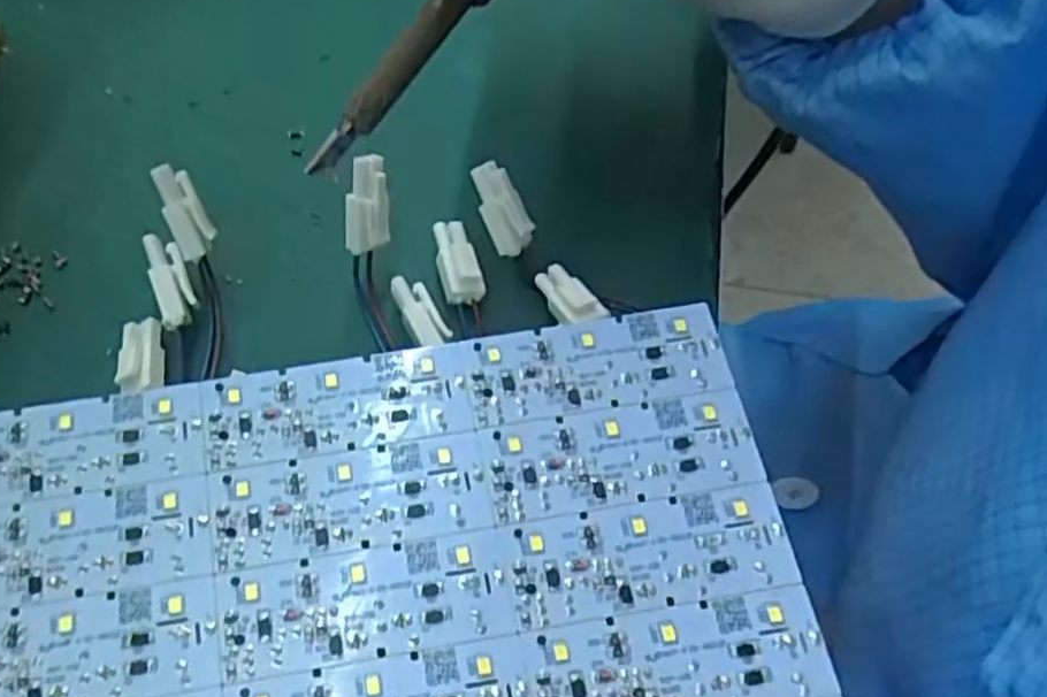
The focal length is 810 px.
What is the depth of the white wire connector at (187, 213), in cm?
22.2
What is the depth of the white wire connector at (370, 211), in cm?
22.0
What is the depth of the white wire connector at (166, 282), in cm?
22.3
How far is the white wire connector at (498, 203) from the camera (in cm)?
23.0
